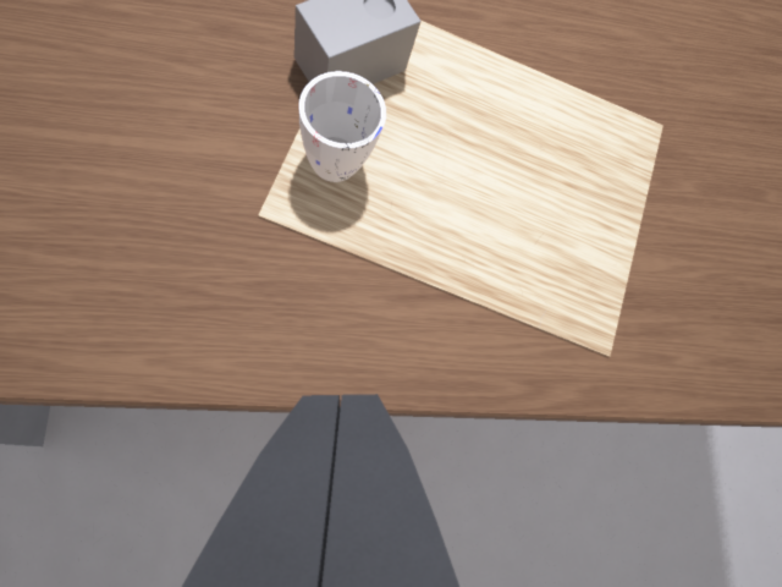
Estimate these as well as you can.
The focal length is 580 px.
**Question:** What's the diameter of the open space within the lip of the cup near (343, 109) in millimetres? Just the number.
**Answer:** 49

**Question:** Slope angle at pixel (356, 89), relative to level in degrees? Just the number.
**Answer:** 88

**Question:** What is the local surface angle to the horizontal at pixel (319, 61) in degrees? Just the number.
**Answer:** 90

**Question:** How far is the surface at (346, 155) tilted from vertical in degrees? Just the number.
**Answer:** 3

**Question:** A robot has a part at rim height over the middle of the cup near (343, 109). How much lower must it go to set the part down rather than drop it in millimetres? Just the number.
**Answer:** 61

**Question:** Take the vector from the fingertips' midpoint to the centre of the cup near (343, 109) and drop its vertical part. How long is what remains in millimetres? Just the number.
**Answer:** 204

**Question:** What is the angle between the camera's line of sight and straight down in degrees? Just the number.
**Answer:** 19

